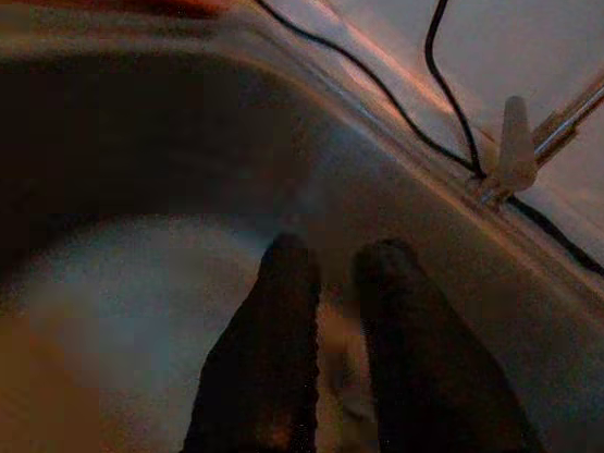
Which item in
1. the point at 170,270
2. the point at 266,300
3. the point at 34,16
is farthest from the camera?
the point at 170,270

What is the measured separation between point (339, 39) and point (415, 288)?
0.396 meters

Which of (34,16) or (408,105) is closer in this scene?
(34,16)

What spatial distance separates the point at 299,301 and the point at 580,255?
1.454ft

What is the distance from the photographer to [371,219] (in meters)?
0.375

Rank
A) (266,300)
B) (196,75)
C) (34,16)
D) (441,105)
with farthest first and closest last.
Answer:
1. (441,105)
2. (196,75)
3. (34,16)
4. (266,300)

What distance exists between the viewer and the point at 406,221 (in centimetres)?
36.9

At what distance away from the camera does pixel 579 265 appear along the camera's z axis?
41.5 cm

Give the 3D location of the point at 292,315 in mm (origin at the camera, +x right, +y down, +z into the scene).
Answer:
(-2, 14, 71)

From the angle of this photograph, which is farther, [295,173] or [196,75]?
[295,173]

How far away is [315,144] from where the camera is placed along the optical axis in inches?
14.22

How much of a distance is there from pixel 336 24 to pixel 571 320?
1.116 ft

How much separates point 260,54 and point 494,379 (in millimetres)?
314

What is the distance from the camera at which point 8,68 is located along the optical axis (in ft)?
0.526

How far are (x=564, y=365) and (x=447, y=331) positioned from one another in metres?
0.363

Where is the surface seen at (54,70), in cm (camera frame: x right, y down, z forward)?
(-10.3, -6.5, 18.1)

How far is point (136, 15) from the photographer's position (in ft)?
0.776

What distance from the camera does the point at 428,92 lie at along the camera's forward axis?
16.21 inches

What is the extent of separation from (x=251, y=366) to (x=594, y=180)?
460mm

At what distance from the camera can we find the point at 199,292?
348 mm

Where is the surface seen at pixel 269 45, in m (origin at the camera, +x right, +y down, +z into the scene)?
(-0.027, -0.148, 0.351)

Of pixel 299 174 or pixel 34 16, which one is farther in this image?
pixel 299 174

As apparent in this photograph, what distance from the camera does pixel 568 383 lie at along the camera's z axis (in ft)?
1.159
